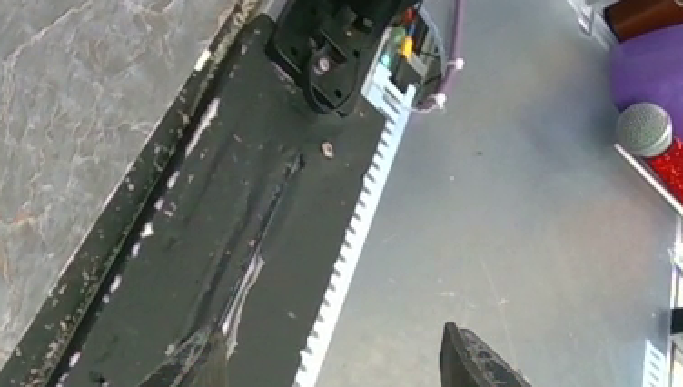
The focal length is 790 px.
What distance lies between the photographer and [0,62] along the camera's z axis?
36.5 centimetres

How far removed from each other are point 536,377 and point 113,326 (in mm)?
341

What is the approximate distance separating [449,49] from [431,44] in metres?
0.027

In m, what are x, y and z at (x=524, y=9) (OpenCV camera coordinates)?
(0.168, -0.168, 0.736)

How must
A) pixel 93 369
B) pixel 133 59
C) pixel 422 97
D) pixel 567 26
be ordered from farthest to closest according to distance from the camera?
pixel 567 26 > pixel 422 97 > pixel 133 59 > pixel 93 369

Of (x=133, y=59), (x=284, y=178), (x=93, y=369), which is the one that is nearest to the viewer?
(x=93, y=369)

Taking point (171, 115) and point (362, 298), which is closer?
point (171, 115)

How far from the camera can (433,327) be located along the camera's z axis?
1.692 feet

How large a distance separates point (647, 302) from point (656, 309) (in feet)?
0.053

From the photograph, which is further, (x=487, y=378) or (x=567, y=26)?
(x=567, y=26)

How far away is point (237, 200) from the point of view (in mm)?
434

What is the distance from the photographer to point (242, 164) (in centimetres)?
44.5

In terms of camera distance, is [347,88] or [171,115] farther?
[347,88]

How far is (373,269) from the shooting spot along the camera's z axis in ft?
1.610

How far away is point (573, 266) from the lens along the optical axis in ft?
2.176

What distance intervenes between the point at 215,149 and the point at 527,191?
0.308 m

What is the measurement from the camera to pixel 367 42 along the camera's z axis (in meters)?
0.539

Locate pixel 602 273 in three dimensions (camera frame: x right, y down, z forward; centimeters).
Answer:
(23.2, 7.2, 69.7)

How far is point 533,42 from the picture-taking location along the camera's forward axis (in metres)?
0.729

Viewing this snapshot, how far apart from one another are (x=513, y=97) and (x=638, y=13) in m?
0.256

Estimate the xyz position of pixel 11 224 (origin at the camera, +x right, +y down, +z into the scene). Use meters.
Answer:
(-0.145, 0.014, 0.345)

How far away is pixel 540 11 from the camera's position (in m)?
0.759

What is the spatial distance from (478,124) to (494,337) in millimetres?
171
